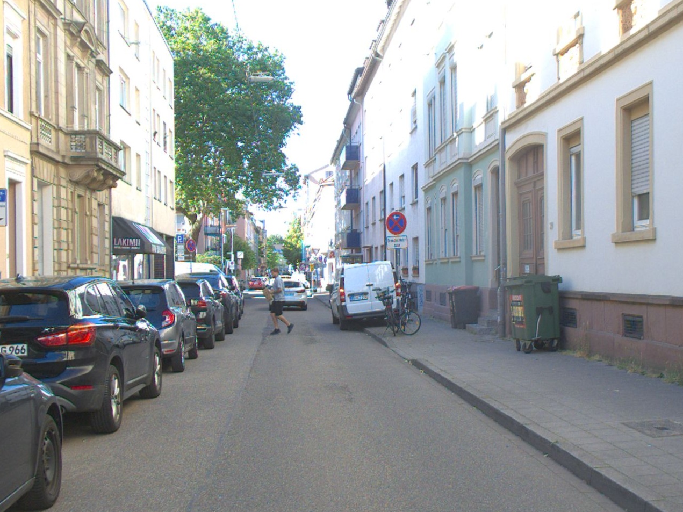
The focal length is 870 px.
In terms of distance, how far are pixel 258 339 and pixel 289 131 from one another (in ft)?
165

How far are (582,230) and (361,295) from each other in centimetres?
1075

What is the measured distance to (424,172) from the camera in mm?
32435

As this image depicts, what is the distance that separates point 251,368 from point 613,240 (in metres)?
6.36

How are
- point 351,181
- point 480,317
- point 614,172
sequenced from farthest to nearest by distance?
point 351,181, point 480,317, point 614,172

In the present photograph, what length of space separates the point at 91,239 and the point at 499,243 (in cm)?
1382

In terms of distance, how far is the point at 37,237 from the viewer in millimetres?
22744

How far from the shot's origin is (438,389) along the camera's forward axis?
12.1 meters

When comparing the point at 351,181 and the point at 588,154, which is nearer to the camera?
the point at 588,154

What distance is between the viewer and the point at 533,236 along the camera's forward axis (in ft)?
61.5

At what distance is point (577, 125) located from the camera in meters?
15.2

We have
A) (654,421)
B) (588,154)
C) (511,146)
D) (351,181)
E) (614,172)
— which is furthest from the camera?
(351,181)

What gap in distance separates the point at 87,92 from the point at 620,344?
68.6 ft

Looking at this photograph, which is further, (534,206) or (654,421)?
(534,206)

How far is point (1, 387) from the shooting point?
17.0ft

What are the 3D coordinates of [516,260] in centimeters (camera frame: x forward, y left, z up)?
(1959, -397, -10)

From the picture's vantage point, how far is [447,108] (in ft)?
86.3

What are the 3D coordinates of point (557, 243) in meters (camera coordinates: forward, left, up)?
(16.19, -4.08, 0.23)

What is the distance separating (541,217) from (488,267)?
4269mm

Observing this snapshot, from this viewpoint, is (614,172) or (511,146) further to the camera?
(511,146)

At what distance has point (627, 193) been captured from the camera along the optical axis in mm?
13199

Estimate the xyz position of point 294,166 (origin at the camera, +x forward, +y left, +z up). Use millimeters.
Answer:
(78275, 4230, 7656)

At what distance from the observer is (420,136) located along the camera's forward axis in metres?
33.0
